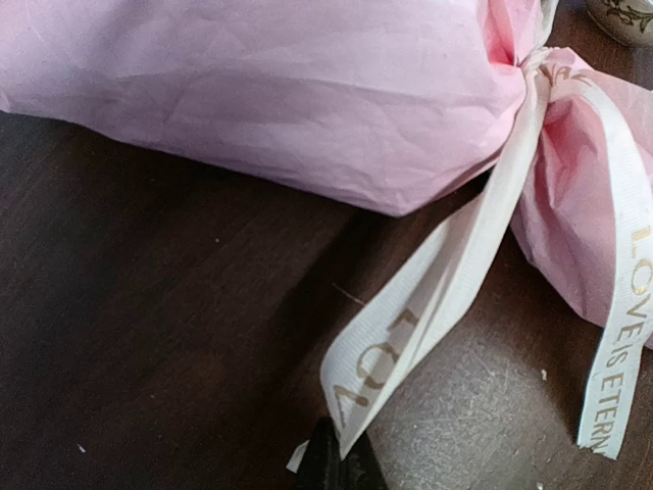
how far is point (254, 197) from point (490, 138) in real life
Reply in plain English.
That's roughly 9.2 centimetres.
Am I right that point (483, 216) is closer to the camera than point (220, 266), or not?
yep
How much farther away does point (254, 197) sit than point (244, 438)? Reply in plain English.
Looks like 2.7 centimetres.
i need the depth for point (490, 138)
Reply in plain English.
About 7.8 centimetres from the camera.
